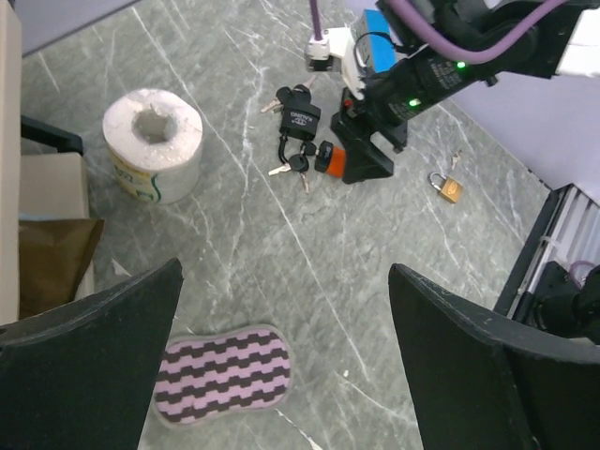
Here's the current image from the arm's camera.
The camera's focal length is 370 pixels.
- What's the distance from my viewpoint to pixel 551,17? Report lengths in centimeters. Use a full sentence.
- In camera coordinates, pixel 551,17 has a depth of 27.0 centimeters.
- Does pixel 487,254 appear deeper in the image than pixel 37,413?
- Yep
- quick q: pixel 427,219 farther from cam than pixel 114,155?
- Yep
- What depth would a depth sensor at the camera report for pixel 472,99? Report lengths in centimeters. Use a full sentence.
- The depth of pixel 472,99 is 68.2 centimeters.
- Determine whether pixel 469,233 is positioned at a distance of less than 40 centimeters from the camera.
- Nope
